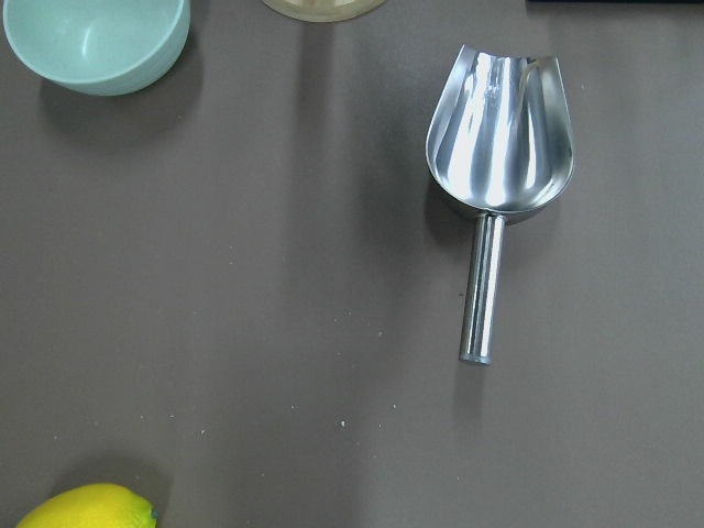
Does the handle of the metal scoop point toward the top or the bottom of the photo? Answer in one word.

Bottom

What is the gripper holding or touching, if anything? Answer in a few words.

No gripper is visible

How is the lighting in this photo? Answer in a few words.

Dim, with soft shadows

I need to know if the metal scoop @ 501,144 is closer than 20 inches to the camera. Yes or no?

yes

